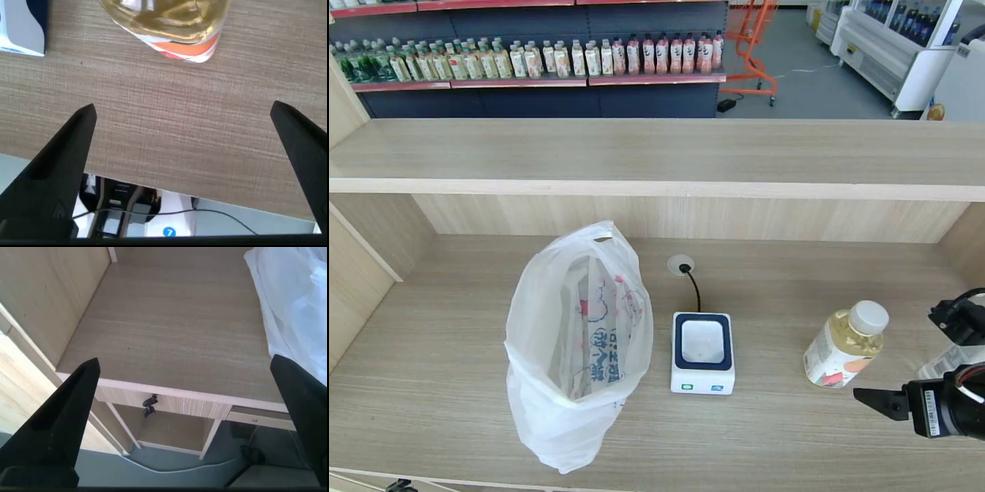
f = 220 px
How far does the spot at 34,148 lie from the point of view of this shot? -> ~28.5 cm
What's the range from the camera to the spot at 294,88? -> ~23.0 cm
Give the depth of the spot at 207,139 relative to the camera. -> ~25.0 cm
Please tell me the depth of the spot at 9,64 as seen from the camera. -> ~27.4 cm
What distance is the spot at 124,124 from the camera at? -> ~26.2 cm
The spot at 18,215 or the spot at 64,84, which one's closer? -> The spot at 18,215
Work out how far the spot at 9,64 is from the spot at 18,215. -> ~27.6 cm
